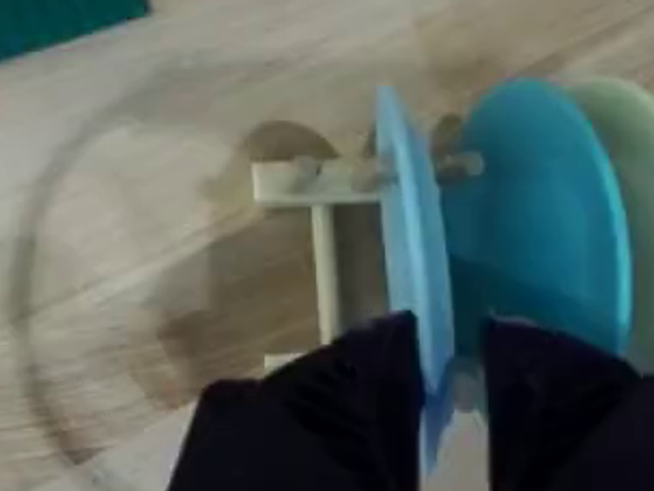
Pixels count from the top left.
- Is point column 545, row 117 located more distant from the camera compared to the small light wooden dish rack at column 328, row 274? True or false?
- False.
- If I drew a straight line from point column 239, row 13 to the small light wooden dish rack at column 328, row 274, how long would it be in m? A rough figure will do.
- About 0.10 metres.
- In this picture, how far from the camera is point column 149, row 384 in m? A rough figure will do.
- About 0.29 metres.
